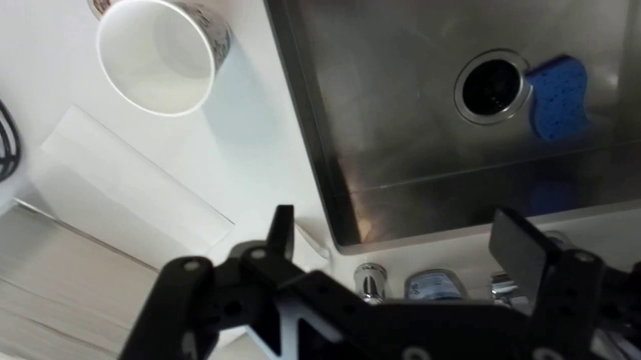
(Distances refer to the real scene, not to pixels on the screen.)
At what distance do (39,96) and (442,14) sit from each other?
515mm

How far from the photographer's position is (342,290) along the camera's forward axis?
91 millimetres

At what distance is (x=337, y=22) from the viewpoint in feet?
1.70

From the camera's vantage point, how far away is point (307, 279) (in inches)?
3.75

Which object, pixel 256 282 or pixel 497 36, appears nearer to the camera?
pixel 256 282

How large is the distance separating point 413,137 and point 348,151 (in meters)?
0.11

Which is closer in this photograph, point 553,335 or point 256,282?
point 553,335

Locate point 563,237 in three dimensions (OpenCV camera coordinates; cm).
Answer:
(33.2, 7.9, 50.0)

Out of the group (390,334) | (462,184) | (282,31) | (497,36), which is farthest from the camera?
(462,184)

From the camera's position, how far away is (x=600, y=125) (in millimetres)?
581

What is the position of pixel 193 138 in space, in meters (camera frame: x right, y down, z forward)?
(-0.150, -0.049, 0.436)

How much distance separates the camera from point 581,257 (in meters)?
0.12

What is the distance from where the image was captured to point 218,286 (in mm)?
109

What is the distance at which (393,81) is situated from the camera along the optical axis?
0.56 metres

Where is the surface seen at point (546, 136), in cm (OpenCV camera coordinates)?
(36.4, -7.0, 59.1)

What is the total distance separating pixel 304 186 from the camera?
1.515 feet

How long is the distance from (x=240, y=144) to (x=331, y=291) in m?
0.37

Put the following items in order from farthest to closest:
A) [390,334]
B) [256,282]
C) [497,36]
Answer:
1. [497,36]
2. [256,282]
3. [390,334]

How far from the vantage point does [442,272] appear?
51.5 centimetres

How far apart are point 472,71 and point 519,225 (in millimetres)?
474

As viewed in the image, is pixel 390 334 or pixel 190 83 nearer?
pixel 390 334

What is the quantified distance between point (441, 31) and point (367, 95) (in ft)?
0.45

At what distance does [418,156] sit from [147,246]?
0.44m
